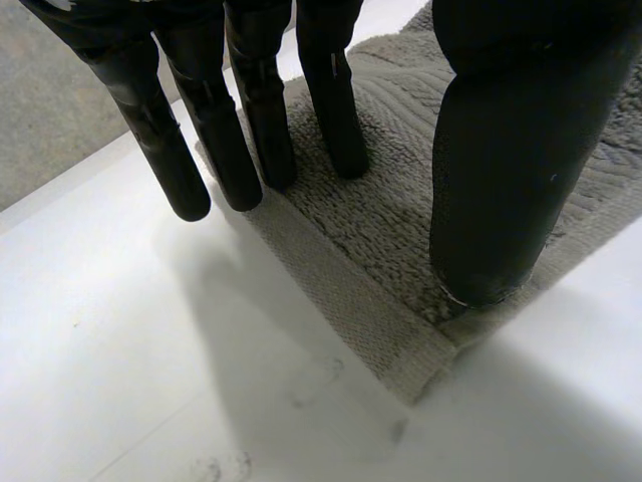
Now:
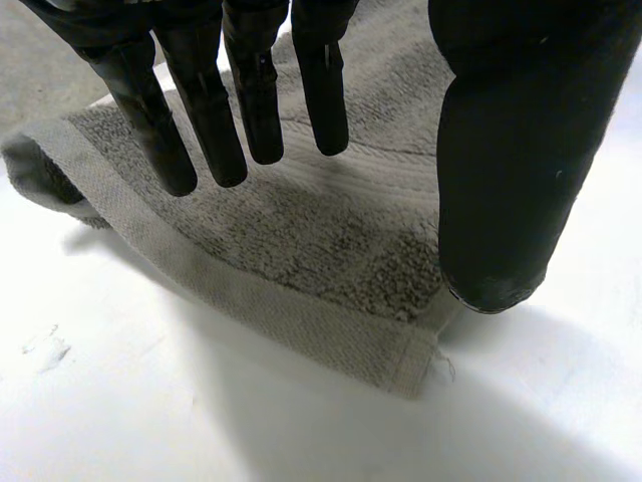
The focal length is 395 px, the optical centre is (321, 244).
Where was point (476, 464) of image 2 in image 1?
out of view
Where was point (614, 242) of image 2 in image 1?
out of view
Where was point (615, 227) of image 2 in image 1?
out of view
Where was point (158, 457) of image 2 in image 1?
out of view
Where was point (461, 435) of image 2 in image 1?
out of view
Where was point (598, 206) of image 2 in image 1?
out of view
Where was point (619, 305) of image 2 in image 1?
out of view
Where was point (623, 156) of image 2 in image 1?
out of view
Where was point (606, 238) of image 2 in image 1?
out of view
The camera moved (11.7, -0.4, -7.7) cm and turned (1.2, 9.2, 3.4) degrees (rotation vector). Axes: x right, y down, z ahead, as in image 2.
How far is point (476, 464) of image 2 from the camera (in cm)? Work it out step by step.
Same point in image 1: out of view, so can't triangulate
Depth ≈ 11.9 cm
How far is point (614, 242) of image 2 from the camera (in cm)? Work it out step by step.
Same point in image 1: out of view, so can't triangulate
Depth ≈ 16.7 cm
